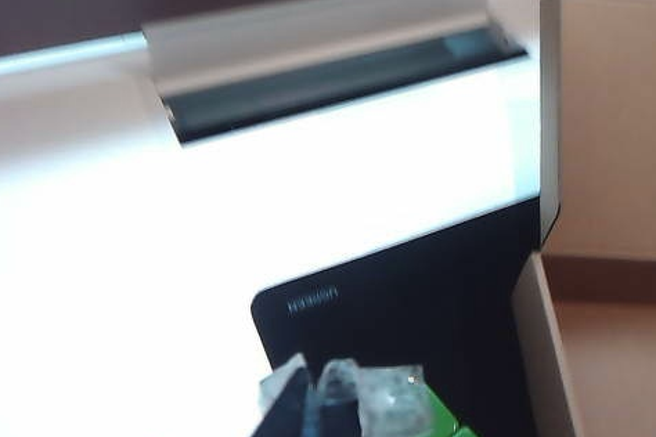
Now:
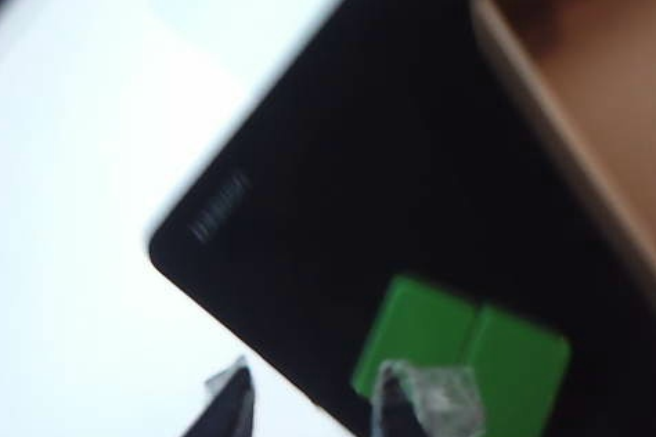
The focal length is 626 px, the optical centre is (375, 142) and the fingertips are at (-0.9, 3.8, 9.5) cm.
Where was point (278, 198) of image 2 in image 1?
[351, 314]
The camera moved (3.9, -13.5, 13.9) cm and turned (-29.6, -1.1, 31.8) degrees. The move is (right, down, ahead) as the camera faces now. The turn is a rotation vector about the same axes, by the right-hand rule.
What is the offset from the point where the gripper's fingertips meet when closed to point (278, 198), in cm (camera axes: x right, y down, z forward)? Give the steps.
Same point in image 1: (351, 314)
Lens distortion: small
With the camera's turn undone = (351, 314) rotated by (29.6, 1.1, -31.8) degrees = (367, -17)
Parallax in y = -17 - 198 = -215 px
Pixels from centre = -17 - 142 = -159 px
Depth = (focal length × move down - pixels from centre × move ahead) / parallax = (626 × (-13.5) - (-159) × 13.9) / (-215) = (-8451 - (-2210.1)) / (-215) = -6240.9 / (-215) = 29.0 cm
Right of the camera = (x - centre x) × depth / focal length = (278 - 375) × 29.0 / 626 = -4.5 cm
Down from the camera = (y - centre y) × depth / focal length = (198 - 142) × 29.0 / 626 = 2.6 cm
From the fingertips = (right, down, depth) - fingertips = (-4.5, 2.6, 29.0) - (-0.9, 3.8, 9.5) = (-3.6, -1.2, 19.5) cm
If I closed now, would that point be between the fingertips? no
